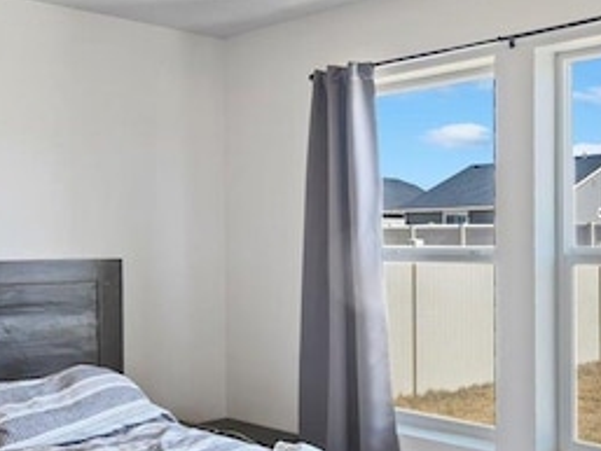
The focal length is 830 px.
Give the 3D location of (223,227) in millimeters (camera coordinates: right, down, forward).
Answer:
(-379, 16, 4253)

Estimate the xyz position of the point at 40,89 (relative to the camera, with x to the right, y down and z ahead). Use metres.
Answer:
(-1.09, -0.57, 3.68)

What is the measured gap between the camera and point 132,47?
3967mm

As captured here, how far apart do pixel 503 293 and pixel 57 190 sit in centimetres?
196

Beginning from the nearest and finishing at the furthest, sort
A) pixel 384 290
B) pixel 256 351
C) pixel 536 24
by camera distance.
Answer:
pixel 536 24
pixel 384 290
pixel 256 351

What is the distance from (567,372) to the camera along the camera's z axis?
2925 millimetres

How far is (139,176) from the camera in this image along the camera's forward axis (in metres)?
3.96

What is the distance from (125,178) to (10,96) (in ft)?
1.97

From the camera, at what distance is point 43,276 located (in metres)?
3.61

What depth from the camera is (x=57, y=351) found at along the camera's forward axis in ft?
11.9

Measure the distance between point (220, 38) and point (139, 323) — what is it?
4.85 ft

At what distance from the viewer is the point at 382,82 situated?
3.59 meters

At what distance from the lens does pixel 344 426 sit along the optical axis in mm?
3393

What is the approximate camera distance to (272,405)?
3961 millimetres

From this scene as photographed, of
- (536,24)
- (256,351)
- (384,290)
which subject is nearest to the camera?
(536,24)

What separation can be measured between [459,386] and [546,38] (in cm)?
141

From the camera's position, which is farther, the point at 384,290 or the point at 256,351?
the point at 256,351

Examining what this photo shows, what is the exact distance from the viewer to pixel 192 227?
4.14 meters

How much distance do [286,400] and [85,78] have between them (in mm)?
1716

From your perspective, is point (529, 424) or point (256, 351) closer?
point (529, 424)

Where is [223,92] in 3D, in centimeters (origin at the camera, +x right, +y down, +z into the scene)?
(-38, -67, 428)

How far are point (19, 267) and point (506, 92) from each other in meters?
2.09

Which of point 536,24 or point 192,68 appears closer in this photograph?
point 536,24
